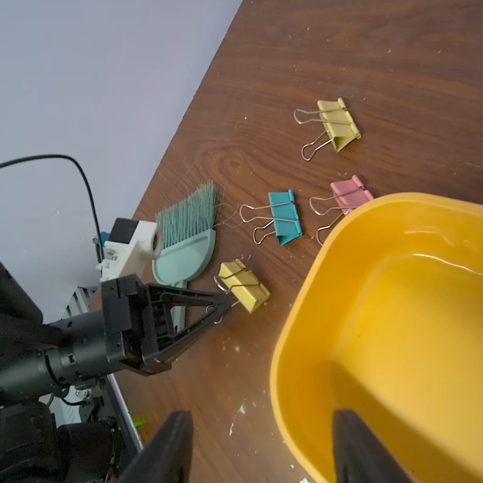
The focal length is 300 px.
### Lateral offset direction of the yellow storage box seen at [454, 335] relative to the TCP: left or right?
In this image, the yellow storage box seen at [454, 335] sits on the gripper's right.

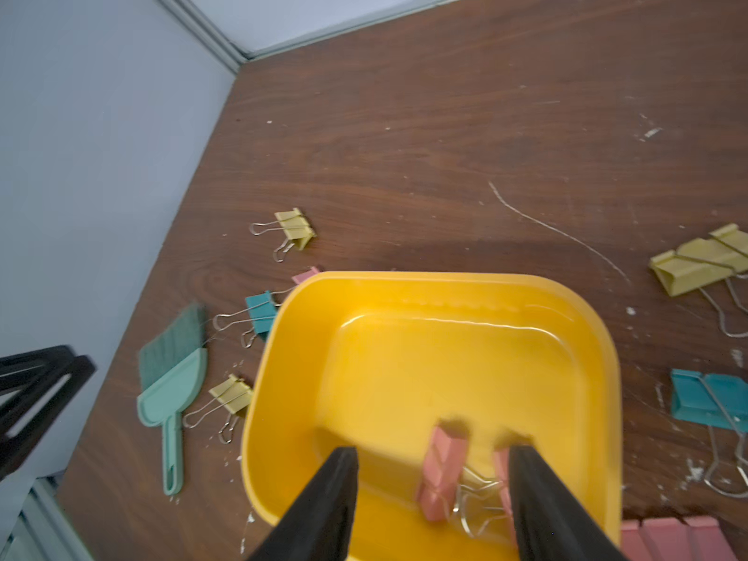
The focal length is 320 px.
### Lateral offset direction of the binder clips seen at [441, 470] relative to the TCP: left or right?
In this image, the binder clips seen at [441, 470] sits on the gripper's right.

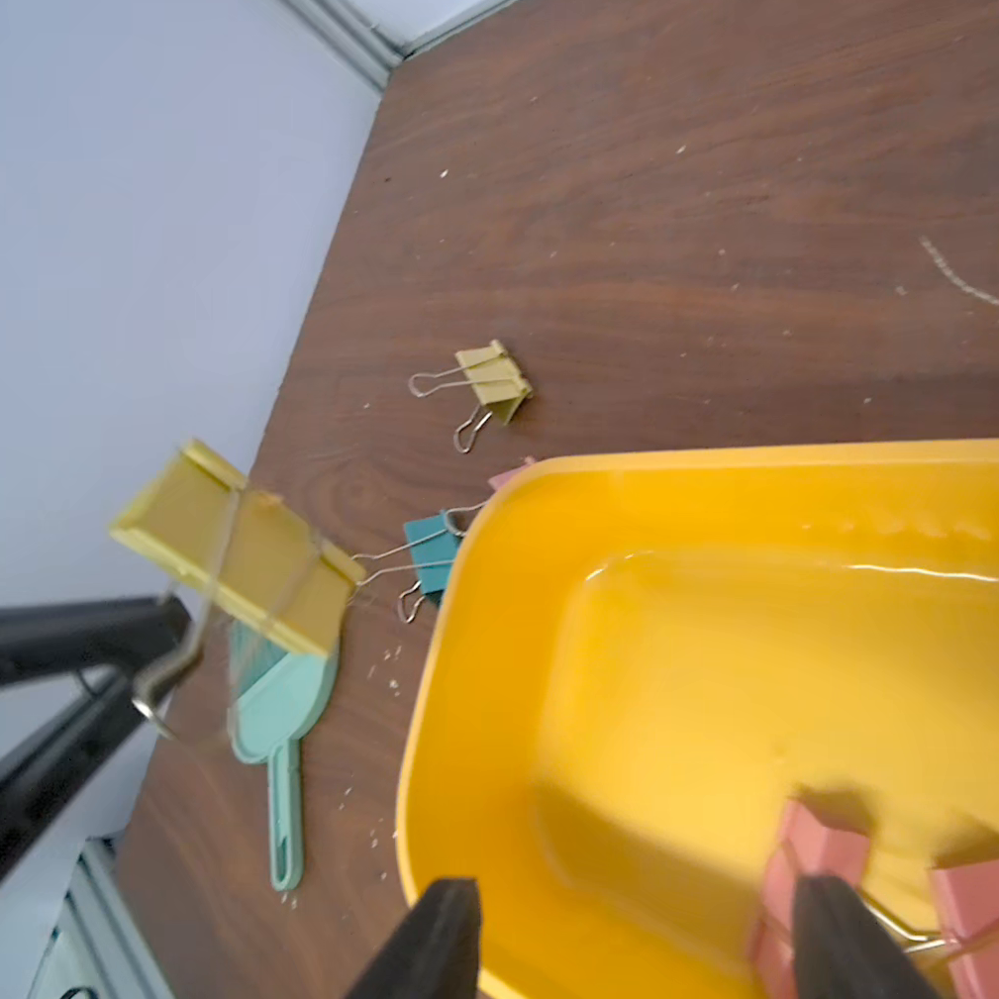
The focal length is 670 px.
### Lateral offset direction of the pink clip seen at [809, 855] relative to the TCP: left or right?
In this image, the pink clip seen at [809, 855] sits on the gripper's right.

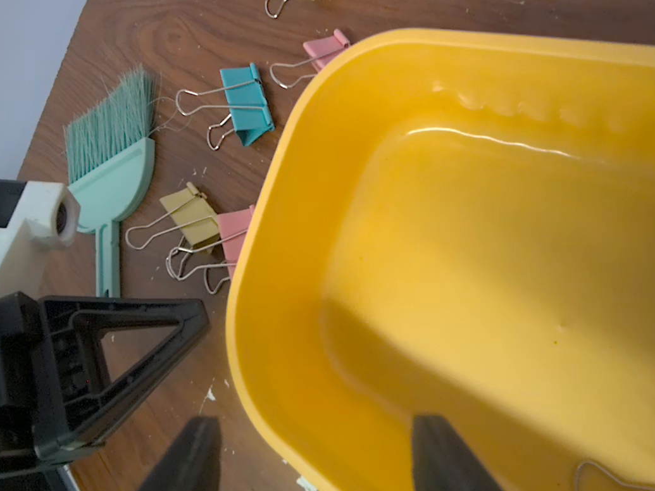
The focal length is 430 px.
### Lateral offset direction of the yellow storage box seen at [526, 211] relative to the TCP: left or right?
In this image, the yellow storage box seen at [526, 211] sits on the gripper's right.

